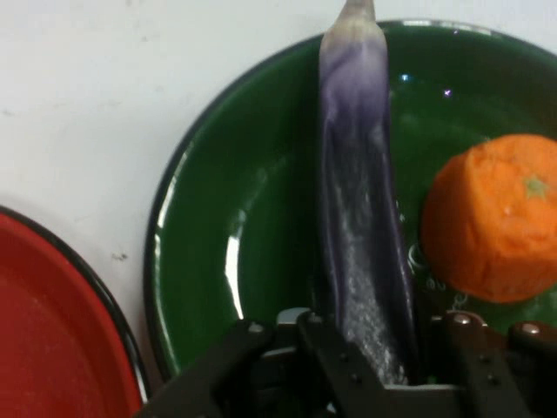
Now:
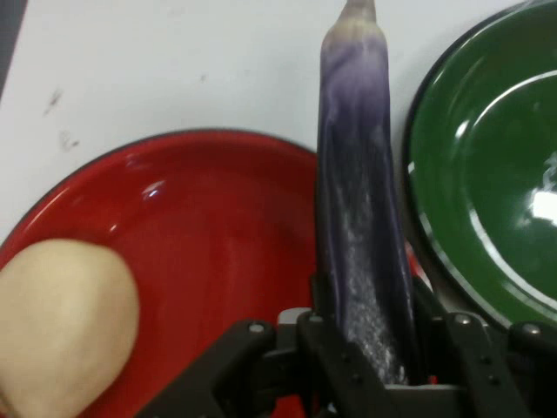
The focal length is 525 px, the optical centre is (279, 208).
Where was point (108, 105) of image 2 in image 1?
out of view
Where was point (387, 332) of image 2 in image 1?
moved
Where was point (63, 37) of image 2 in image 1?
out of view
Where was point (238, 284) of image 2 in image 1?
out of view
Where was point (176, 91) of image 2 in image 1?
out of view
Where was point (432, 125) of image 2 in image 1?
[190, 199]
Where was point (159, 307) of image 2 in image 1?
out of view
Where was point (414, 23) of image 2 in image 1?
[203, 69]
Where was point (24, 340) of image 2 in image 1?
out of view
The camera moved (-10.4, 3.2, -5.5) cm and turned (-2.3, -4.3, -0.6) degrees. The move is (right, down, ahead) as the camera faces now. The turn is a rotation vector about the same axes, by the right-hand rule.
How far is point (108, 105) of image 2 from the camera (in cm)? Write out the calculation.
Same point in image 1: out of view, so can't triangulate
Estimated depth: about 34.8 cm
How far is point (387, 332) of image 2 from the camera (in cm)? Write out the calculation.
Same point in image 1: it moved, so can't triangulate
Estimated depth: about 15.6 cm
